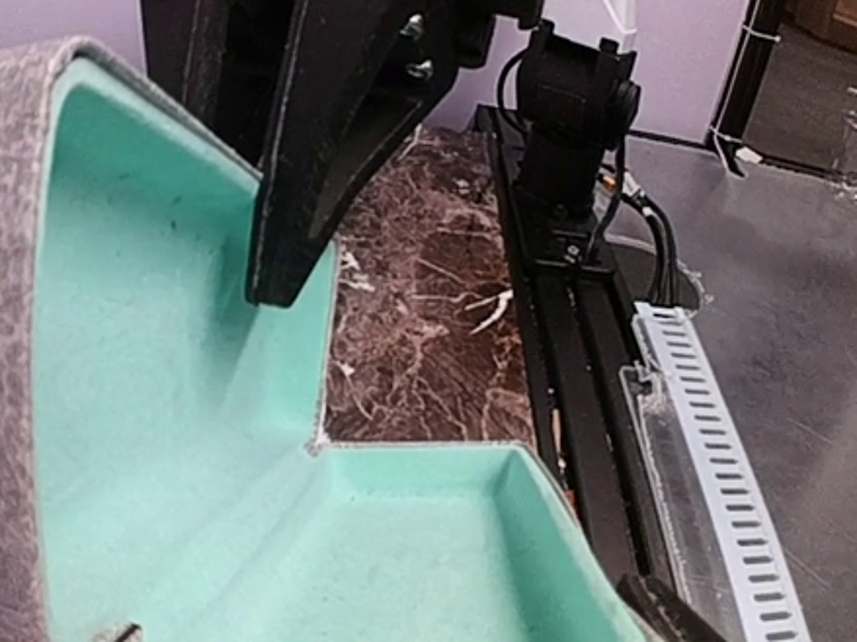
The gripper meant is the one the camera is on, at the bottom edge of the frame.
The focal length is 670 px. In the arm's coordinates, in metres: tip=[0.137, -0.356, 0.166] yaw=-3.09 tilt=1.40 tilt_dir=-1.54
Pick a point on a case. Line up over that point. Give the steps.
Case: pixel (84, 332)
Going straight down, the gripper lands: below the image
Offset right in the image ≈ -0.045 m
Offset up in the image ≈ 0.013 m
Image right, in the arm's axes = (cos(yaw), sin(yaw)) = (cos(-3.09), sin(-3.09)) = (-0.999, -0.052)
Image up, in the arm's axes = (-sin(yaw), cos(yaw)) = (0.052, -0.999)
Move = offset right × image right + offset up × image up = -0.045 × (-0.999, -0.052) + 0.013 × (0.052, -0.999) = (0.046, -0.011) m
Target = tip + move = (0.137, -0.356) + (0.046, -0.011) = (0.183, -0.367) m
Length of the move = √(0.046² + (-0.011)²) = 0.047 m
Lined up before moving (within 0.02 m)? 0.047 ≥ 0.02, so no
